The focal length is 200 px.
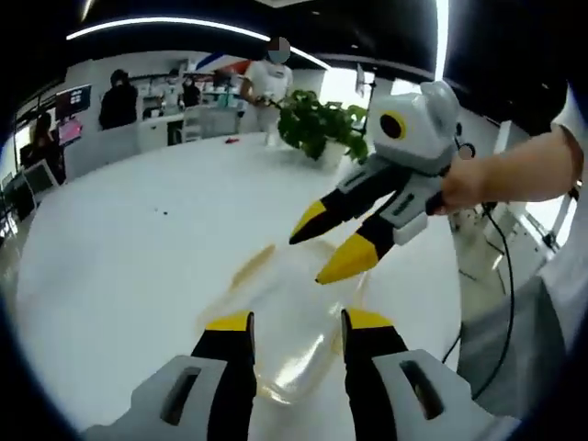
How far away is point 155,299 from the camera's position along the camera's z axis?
18.7 centimetres

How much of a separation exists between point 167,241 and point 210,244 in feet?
0.27

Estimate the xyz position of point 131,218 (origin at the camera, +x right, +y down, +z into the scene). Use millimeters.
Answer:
(-350, -7, 298)

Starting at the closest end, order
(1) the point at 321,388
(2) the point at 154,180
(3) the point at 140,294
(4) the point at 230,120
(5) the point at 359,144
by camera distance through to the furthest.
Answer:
(1) the point at 321,388, (3) the point at 140,294, (2) the point at 154,180, (5) the point at 359,144, (4) the point at 230,120

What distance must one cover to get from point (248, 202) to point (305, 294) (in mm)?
252

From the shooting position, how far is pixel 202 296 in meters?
0.21

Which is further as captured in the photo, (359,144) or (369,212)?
(359,144)

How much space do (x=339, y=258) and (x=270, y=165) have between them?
0.57 m

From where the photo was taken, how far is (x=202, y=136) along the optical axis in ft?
7.12

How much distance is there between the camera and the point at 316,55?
3923 mm

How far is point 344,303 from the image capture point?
0.25 meters

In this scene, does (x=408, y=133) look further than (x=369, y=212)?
No

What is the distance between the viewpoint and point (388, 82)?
3.90 meters

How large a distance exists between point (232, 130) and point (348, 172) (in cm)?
218.4

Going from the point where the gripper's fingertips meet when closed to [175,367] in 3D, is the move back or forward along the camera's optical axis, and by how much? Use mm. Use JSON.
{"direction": "back", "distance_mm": 79}

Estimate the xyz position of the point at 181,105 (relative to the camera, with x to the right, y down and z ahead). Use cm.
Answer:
(-233.5, -231.1, 284.6)

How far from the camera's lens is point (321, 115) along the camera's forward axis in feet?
1.93

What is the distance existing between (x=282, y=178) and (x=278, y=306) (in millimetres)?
411

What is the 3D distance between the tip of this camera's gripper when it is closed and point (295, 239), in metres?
0.07

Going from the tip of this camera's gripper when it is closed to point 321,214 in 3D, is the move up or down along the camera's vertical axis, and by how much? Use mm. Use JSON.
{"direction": "up", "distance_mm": 57}

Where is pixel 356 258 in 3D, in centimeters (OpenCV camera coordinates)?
(4.2, 2.7, 13.7)

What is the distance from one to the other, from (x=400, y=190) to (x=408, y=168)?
0.03 metres

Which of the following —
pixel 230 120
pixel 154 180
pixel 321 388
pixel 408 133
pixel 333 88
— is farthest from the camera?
pixel 333 88

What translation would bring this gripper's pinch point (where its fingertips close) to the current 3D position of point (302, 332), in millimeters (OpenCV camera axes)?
(7, 80, 79)

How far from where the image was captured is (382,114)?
135mm

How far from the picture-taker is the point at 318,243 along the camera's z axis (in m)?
0.34

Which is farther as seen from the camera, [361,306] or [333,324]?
[361,306]
